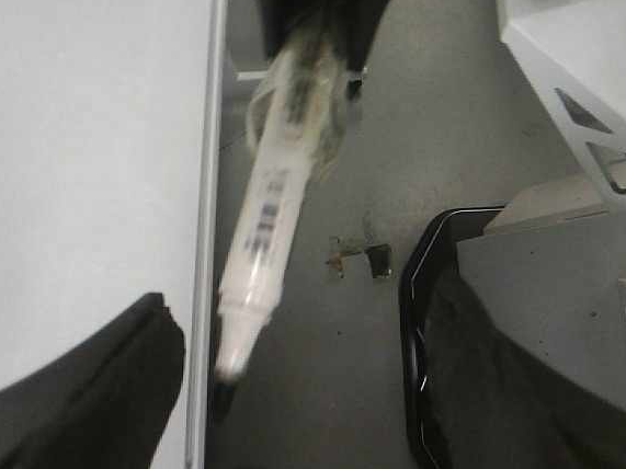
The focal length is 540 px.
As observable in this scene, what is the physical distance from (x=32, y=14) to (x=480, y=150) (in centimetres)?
97.6

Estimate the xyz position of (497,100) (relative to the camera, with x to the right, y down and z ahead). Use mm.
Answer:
(403, -295, 1179)

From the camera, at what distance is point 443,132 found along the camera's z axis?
1.177 metres

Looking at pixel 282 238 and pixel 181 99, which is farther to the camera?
pixel 181 99

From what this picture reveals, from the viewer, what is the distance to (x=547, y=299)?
0.645 m

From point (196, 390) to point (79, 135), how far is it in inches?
8.16

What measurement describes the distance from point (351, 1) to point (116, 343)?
10.9 centimetres

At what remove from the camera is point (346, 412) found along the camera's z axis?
1063 millimetres

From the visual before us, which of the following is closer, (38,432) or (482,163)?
(38,432)

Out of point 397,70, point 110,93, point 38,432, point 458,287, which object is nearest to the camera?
point 38,432

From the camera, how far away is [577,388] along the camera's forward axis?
0.269 feet

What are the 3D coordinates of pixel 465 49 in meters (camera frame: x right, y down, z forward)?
(0.346, -0.420, 1.216)

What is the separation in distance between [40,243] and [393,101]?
38.96 inches

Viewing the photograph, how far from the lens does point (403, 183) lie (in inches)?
45.69

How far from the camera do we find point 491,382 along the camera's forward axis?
3.51 inches

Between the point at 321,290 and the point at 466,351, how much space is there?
1.028 meters

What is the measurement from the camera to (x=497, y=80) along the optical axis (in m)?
1.189

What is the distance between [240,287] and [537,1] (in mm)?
349

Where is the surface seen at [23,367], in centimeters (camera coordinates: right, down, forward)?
(-17.0, 7.8, 32.0)

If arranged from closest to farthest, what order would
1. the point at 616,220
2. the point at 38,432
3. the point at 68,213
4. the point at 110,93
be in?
the point at 38,432, the point at 68,213, the point at 110,93, the point at 616,220

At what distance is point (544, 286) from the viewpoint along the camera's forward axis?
649mm

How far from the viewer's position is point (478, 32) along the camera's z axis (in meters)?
1.222
